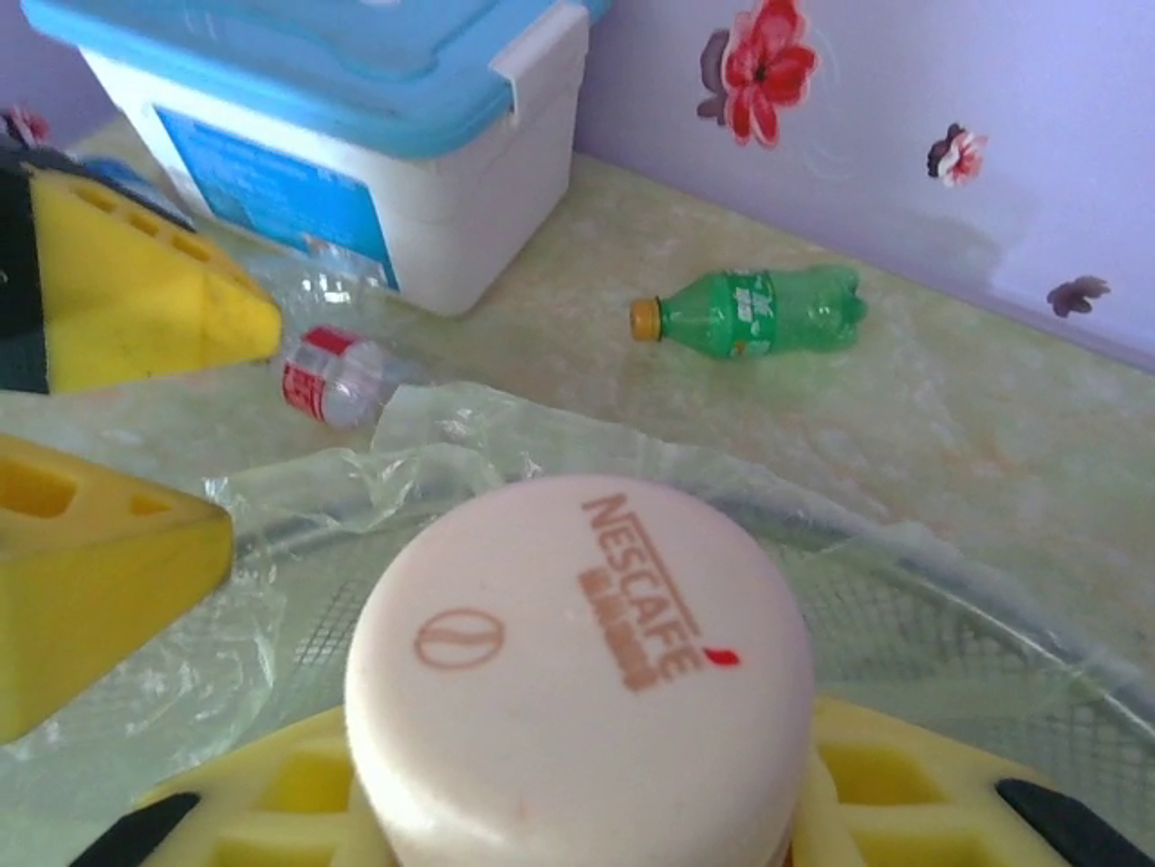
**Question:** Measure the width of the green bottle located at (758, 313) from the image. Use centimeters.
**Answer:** 5.4cm.

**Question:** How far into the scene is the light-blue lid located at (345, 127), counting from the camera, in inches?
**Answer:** 14.7in.

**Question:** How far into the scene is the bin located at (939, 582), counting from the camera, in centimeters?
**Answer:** 12.8cm.

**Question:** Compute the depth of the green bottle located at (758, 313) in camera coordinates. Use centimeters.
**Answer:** 47.1cm.

